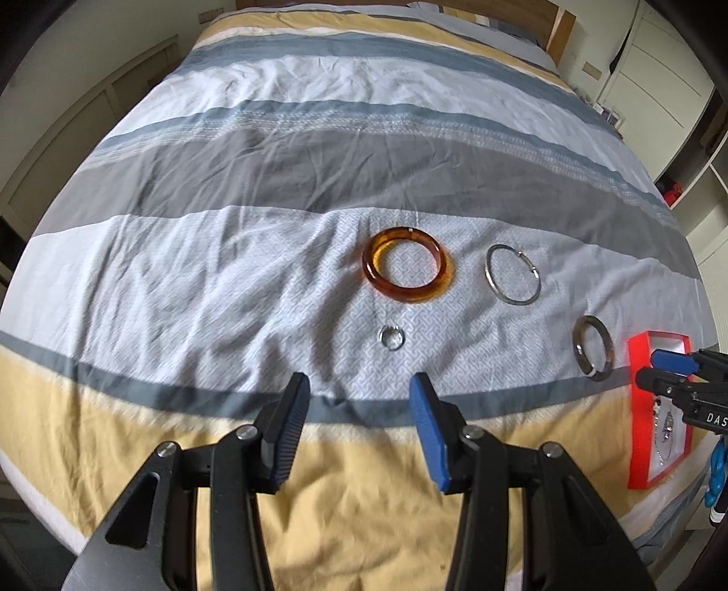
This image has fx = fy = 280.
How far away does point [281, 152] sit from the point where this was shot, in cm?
Maybe 29.9cm.
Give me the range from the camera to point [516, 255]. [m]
Close to 0.265m.
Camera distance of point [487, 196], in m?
Depth: 0.294m.
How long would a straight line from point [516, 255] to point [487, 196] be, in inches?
Estimated: 3.3in.
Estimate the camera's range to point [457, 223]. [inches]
Around 10.7in.
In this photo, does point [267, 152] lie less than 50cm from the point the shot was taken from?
Yes
